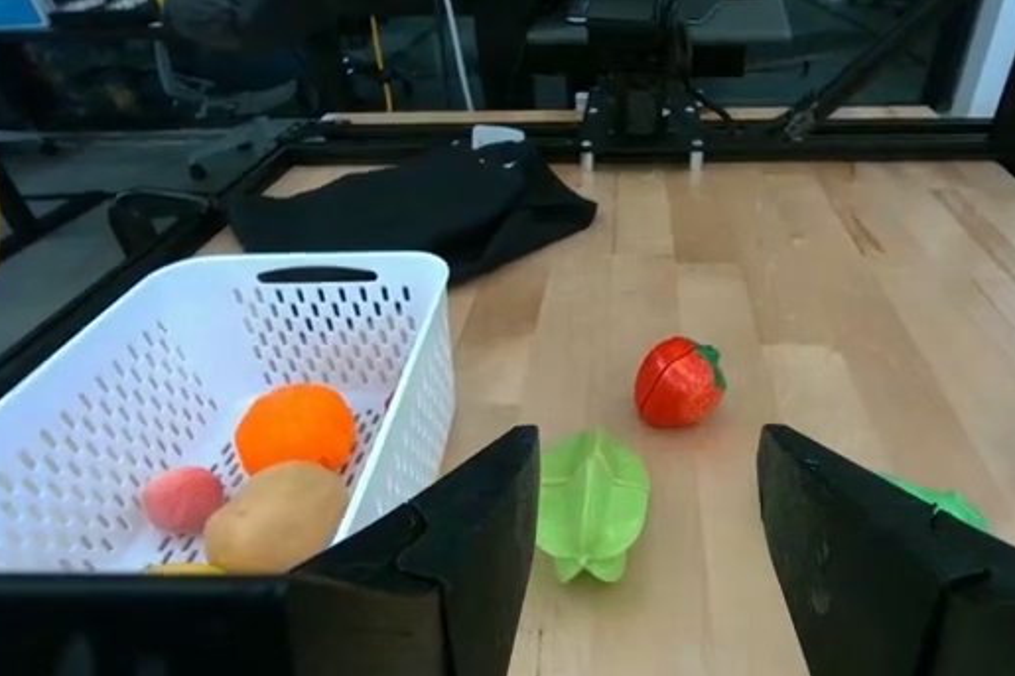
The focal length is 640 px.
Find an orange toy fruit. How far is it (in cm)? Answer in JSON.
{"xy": [298, 426], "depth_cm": 28.9}
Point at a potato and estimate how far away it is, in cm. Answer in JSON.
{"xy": [270, 527], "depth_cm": 24.0}
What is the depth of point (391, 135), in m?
0.686
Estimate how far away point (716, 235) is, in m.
0.515
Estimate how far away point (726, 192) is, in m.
0.583
